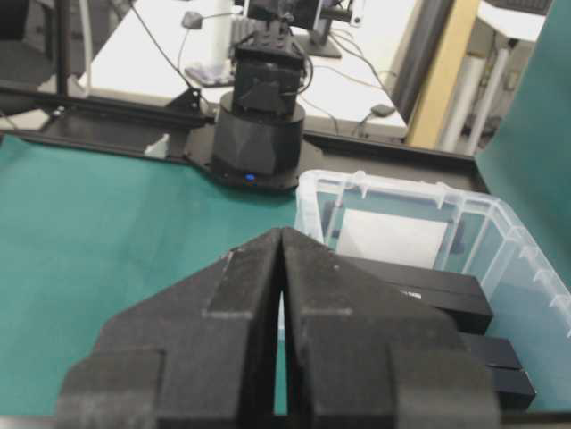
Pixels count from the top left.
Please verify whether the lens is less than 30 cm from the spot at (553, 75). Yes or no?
no
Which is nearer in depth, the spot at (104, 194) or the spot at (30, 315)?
the spot at (30, 315)
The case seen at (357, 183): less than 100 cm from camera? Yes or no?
yes
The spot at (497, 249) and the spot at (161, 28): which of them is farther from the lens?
the spot at (161, 28)
